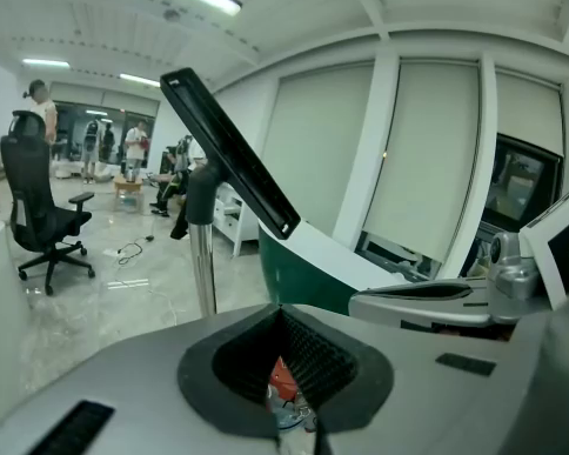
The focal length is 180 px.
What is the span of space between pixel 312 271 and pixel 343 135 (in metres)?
1.497

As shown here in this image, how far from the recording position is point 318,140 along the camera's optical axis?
195.9cm

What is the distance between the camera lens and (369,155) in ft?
4.728

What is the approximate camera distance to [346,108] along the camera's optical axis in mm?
1690

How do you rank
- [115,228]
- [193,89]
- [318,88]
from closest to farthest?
1. [193,89]
2. [115,228]
3. [318,88]

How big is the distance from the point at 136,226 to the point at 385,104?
3115mm

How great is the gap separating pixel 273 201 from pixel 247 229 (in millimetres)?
1805

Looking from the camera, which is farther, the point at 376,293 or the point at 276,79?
the point at 276,79

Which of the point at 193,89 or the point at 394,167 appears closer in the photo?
the point at 193,89

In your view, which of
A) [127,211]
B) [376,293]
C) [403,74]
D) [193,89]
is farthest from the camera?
[127,211]

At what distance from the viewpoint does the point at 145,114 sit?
328.8cm

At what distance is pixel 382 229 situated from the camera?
1.550 metres

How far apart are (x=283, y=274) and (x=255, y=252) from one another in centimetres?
109.1

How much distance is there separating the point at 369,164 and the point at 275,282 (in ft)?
4.208

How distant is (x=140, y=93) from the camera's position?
2.943m

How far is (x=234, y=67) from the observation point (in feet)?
8.525

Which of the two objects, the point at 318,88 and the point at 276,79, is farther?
the point at 276,79

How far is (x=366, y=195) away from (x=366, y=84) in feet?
4.186

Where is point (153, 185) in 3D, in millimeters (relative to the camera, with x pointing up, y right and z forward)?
(1110, -3530, 4034)

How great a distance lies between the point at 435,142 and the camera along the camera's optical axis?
116.5 cm

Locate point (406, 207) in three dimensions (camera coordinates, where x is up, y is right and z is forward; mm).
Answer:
(164, 1072, 1396)

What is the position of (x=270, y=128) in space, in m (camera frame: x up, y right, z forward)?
(1.508, -0.199, 2.476)

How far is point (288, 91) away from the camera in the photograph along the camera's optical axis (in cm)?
222.4
